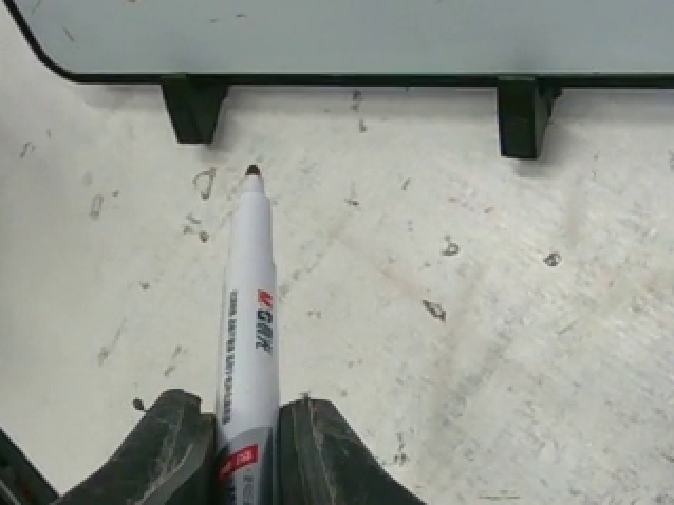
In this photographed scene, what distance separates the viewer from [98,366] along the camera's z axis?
0.395m

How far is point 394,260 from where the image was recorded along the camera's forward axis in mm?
350

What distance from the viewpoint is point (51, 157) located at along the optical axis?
44.4 cm

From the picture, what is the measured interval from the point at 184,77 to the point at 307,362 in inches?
5.03

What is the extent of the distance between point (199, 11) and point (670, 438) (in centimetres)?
22.8

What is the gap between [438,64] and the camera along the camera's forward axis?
33.4 cm

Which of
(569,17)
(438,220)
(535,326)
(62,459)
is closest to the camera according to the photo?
(569,17)

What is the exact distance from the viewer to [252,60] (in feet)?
1.204

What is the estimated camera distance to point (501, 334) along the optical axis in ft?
1.065

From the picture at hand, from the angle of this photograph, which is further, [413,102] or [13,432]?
[13,432]

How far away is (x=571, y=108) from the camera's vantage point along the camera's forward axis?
338 mm

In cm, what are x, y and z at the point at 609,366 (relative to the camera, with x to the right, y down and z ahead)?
(8.9, 3.8, 30.6)

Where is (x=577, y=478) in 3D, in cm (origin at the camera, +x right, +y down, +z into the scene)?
(7.7, 7.3, 30.0)

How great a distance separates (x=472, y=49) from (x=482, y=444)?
13.5cm

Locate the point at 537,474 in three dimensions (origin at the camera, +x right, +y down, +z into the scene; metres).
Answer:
(0.066, 0.073, 0.305)

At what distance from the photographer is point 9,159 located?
0.457 metres

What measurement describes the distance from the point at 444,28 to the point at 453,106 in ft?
0.141

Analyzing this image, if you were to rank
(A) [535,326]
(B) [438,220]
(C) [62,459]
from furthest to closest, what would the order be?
(C) [62,459], (B) [438,220], (A) [535,326]

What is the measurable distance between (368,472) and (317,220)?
0.882ft

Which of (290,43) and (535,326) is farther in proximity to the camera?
(290,43)

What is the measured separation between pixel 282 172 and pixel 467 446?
0.138 meters

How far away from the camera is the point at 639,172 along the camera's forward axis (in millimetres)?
321

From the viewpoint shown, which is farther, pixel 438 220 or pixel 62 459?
pixel 62 459
